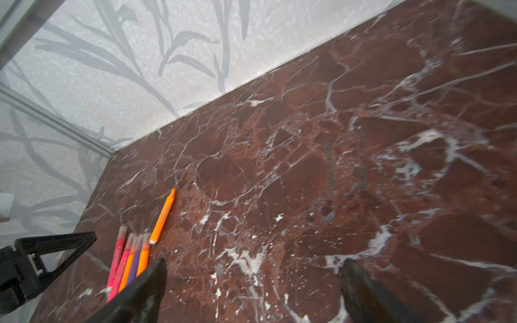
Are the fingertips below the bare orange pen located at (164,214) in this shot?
yes
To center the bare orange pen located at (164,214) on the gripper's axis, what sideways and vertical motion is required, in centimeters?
19.4 left; 19.5 down
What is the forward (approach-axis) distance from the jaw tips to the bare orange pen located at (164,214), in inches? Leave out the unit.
10.2
